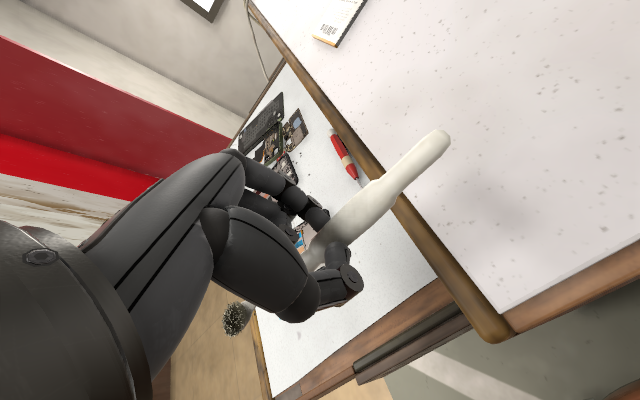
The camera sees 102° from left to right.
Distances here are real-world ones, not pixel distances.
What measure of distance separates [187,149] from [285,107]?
2.188 feet

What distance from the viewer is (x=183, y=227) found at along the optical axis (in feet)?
0.224

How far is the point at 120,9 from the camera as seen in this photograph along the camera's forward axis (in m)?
1.367

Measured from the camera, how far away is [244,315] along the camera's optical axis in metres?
0.177

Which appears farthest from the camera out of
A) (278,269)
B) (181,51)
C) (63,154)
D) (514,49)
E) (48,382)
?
(181,51)

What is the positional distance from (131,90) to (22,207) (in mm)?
884

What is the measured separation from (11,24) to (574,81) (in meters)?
1.831

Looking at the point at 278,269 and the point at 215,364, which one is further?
the point at 215,364

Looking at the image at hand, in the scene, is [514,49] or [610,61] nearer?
[610,61]

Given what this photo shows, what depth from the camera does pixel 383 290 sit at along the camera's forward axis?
25.6cm

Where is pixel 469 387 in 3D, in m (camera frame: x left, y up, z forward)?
(-0.454, -0.569, 0.796)

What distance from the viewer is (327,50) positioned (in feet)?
1.014

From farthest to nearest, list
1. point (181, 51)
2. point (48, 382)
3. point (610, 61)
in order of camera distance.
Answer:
point (181, 51)
point (610, 61)
point (48, 382)

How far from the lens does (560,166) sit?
131 mm

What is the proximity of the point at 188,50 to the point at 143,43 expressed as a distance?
0.755ft

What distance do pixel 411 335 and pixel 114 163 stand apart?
1.105 metres

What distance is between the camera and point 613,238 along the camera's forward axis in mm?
112

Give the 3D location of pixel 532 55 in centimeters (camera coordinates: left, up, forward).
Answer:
(-12.4, 8.4, 15.3)

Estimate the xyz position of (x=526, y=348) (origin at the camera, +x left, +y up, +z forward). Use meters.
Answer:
(-0.575, -0.414, 0.730)

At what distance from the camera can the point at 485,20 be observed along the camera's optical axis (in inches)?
7.07

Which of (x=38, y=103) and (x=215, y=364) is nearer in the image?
(x=38, y=103)

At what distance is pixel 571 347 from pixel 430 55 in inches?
34.58

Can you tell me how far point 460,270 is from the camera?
0.496 ft
